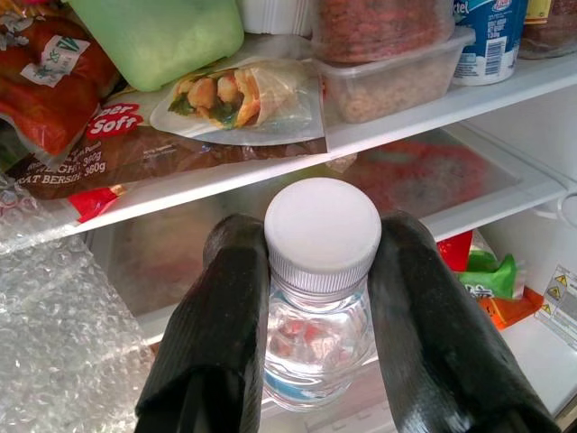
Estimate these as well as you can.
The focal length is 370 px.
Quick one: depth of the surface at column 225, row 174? 248 mm
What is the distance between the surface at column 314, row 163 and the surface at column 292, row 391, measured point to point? 165 mm
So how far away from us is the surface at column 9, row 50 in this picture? 234 mm
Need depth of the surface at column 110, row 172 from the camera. 228 mm
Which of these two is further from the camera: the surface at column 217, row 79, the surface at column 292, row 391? the surface at column 217, row 79
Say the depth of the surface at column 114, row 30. 228 mm
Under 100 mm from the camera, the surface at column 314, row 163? no
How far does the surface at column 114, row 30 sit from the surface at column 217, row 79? 69 mm
